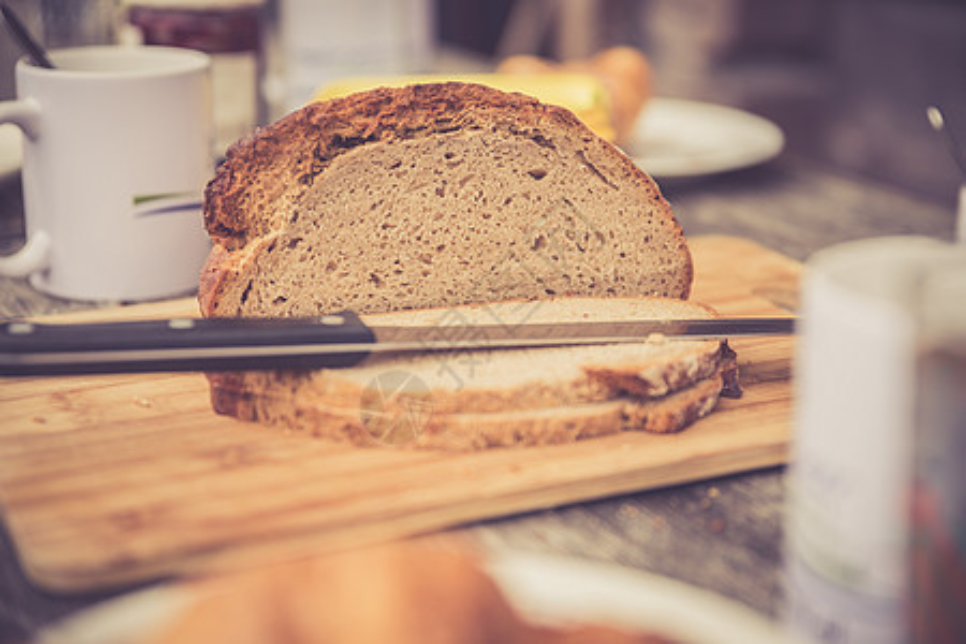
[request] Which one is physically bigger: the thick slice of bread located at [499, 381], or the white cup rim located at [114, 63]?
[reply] the thick slice of bread
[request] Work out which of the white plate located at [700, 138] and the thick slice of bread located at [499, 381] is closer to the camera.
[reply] the thick slice of bread
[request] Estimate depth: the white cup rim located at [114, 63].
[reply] around 67.0cm
